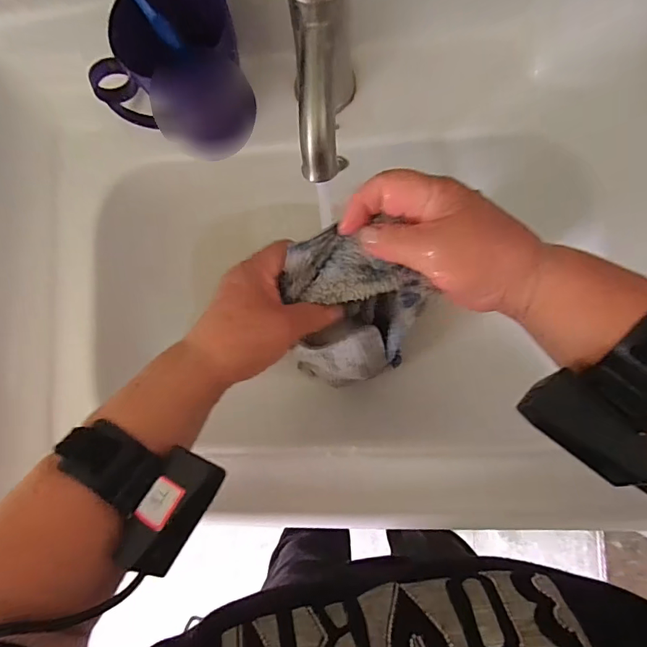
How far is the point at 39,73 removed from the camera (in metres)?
0.434

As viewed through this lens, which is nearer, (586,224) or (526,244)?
(526,244)

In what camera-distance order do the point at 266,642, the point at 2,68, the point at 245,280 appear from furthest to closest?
the point at 2,68
the point at 245,280
the point at 266,642

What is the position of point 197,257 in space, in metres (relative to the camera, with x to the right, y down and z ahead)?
(-0.139, -0.071, 0.500)

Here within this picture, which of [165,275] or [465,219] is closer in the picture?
[465,219]

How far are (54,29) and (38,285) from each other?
0.237m

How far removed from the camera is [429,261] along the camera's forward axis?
0.926 ft

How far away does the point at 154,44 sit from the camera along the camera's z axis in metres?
0.375

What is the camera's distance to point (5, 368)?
41.1cm

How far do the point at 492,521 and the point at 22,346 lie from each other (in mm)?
454

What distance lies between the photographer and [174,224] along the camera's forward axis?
0.481m

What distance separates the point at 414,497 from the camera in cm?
39.9

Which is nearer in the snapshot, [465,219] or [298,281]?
[465,219]

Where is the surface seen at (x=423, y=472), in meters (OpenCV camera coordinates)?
(0.088, 0.133, 0.404)

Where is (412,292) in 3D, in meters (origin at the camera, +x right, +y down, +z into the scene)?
(0.063, -0.021, 0.331)

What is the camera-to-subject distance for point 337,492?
15.58 inches

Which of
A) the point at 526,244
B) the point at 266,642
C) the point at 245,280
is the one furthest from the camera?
the point at 245,280

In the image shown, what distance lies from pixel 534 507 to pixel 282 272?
0.276 meters

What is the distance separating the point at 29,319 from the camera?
1.420ft

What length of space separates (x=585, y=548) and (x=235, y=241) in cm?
103.6

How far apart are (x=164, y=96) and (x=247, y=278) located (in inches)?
7.81

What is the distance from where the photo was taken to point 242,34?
1.466 ft

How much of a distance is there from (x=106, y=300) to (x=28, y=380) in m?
0.104
